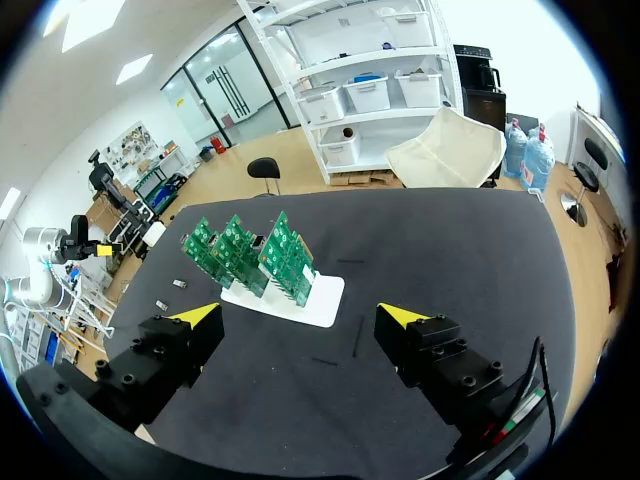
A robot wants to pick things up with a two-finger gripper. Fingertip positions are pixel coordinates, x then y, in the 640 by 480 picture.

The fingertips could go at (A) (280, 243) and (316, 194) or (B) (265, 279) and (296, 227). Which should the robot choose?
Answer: B

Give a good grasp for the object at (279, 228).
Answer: [[258, 284], [303, 223]]

